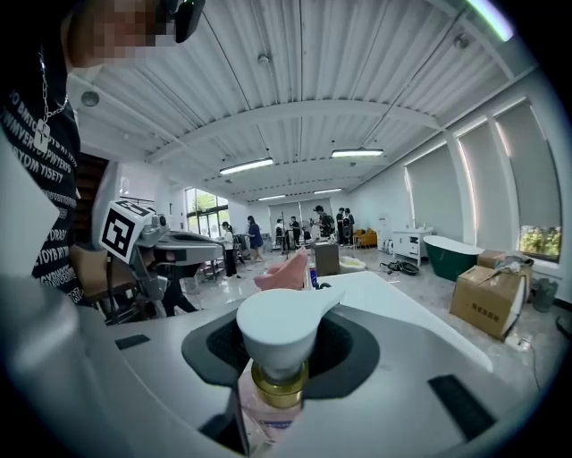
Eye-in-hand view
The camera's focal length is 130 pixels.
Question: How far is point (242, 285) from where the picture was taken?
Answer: The depth of point (242, 285) is 286.2 cm.

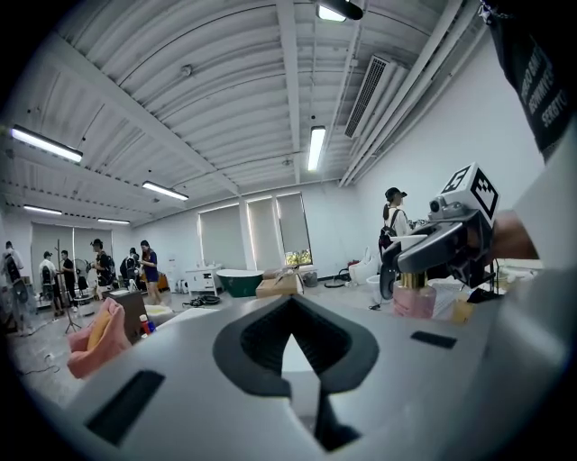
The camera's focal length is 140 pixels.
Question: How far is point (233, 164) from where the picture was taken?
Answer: The depth of point (233, 164) is 254.3 cm.

